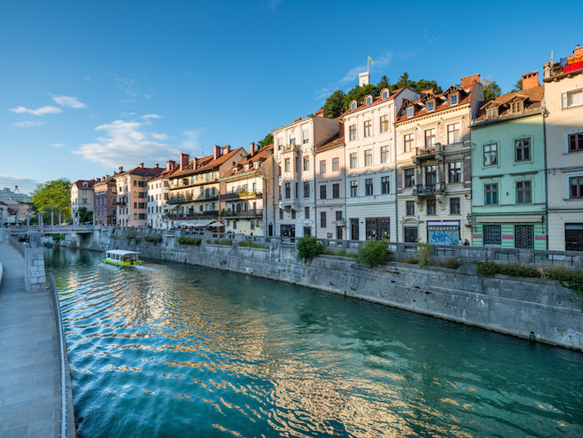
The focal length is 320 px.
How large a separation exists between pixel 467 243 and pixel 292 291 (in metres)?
13.5

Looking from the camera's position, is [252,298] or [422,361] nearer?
[422,361]

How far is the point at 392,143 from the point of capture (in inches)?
1183

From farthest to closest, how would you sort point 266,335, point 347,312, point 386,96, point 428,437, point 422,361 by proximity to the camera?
1. point 386,96
2. point 347,312
3. point 266,335
4. point 422,361
5. point 428,437

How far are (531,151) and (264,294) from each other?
21.5 metres

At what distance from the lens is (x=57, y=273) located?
3519 centimetres

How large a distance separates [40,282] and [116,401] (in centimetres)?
1106

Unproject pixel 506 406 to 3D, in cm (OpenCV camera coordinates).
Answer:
(678, 591, 1020)

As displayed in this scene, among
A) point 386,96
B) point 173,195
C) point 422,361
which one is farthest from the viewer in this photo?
point 173,195

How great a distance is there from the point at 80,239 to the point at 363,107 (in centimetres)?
6318

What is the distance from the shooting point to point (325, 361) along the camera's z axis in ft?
43.1

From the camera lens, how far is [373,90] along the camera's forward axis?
1997 inches

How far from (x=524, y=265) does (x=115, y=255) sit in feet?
140

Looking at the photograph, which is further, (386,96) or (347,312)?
(386,96)

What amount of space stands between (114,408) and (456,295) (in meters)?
16.3

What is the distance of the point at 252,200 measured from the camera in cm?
4415

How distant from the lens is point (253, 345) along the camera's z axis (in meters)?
14.7

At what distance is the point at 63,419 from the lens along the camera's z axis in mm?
6406

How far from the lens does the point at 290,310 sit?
66.1 feet

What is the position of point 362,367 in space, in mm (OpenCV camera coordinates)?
(2805, 5871, 12673)

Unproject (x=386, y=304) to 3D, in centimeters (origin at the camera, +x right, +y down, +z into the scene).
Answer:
(601, 545, 2035)

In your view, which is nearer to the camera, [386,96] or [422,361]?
[422,361]

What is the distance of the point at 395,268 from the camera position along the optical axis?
2023cm
